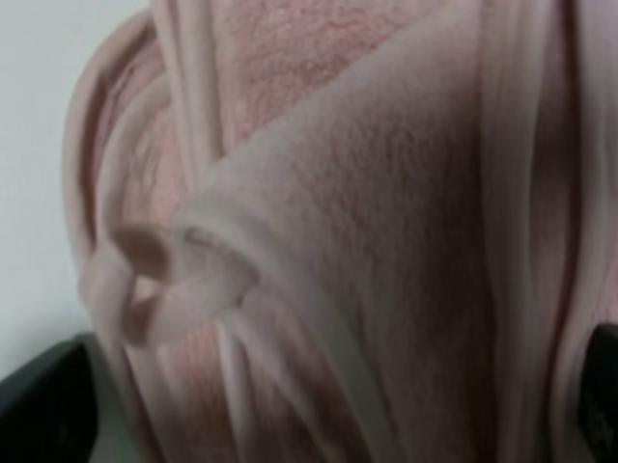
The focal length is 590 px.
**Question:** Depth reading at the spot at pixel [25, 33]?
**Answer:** about 0.11 m

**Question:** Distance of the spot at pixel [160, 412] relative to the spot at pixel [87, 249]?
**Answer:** about 0.03 m

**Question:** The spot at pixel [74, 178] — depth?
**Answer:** about 0.11 m

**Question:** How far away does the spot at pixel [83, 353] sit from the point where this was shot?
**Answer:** about 0.11 m

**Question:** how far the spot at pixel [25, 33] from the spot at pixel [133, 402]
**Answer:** about 0.07 m

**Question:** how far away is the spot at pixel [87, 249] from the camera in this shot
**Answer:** about 0.11 m

